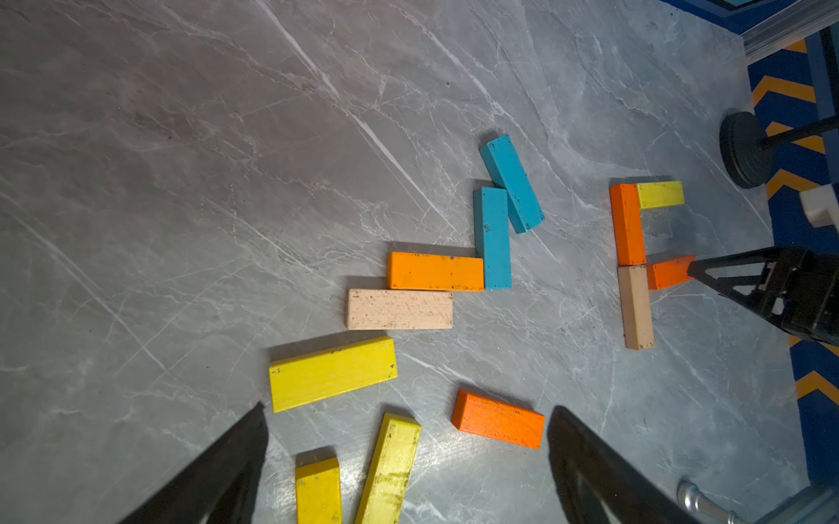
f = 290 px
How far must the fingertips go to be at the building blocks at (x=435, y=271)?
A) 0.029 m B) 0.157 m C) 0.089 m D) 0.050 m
B
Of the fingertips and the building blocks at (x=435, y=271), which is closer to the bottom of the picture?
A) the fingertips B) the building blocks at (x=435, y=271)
A
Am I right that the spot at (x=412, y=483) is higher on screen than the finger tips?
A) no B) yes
A
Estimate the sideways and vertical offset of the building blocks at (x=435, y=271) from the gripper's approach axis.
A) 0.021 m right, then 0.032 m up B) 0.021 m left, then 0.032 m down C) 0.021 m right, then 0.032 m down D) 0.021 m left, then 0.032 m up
C
